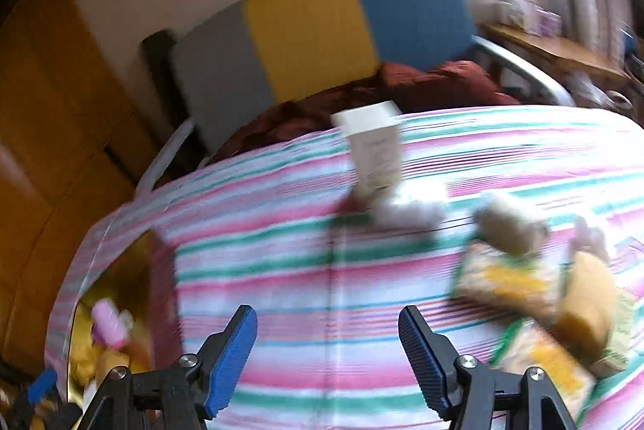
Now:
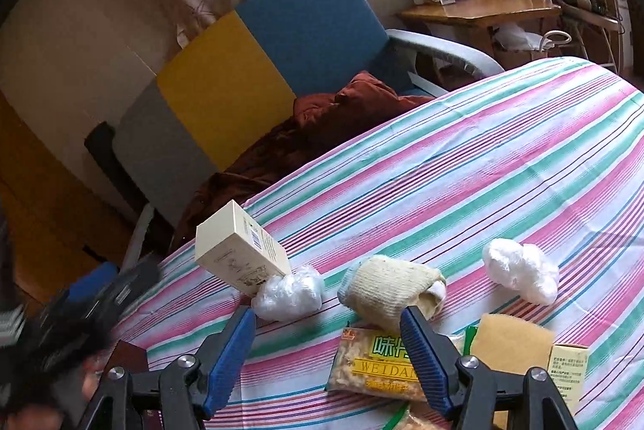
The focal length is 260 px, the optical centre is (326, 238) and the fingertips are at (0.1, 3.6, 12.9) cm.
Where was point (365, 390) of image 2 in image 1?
[493, 298]
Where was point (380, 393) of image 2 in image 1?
[507, 301]
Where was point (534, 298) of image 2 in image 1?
[602, 257]
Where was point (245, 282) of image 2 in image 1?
[369, 182]
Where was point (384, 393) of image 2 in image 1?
[512, 302]
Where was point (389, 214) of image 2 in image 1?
[494, 171]
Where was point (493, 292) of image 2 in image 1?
[572, 249]
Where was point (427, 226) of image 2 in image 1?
[524, 189]
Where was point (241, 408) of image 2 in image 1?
[337, 315]
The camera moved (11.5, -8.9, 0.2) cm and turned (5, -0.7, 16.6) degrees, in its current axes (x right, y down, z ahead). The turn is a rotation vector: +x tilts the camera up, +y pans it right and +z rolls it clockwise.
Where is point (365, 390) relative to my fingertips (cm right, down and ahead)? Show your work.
In image 1: (493, 298)
Lens distortion: too large to triangulate
Depth by eye ≈ 16.6 cm
Right of the camera ≈ 2.9 cm
Down from the camera ≈ 11.2 cm
From the fingertips = (right, down, depth) - fingertips = (2.9, 11.2, 16.6) - (0.1, 3.6, 12.9) = (2.8, 7.6, 3.7) cm
Between the fingers? no
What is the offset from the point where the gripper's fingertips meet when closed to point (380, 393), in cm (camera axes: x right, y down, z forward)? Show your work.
In image 1: (507, 301)
Lens distortion: too large to triangulate
Depth by eye ≈ 16.0 cm
Right of the camera ≈ 3.8 cm
Down from the camera ≈ 11.0 cm
From the fingertips = (right, down, depth) - fingertips = (3.8, 11.0, 16.0) - (0.1, 3.6, 12.9) = (3.7, 7.4, 3.1) cm
Between the fingers? no
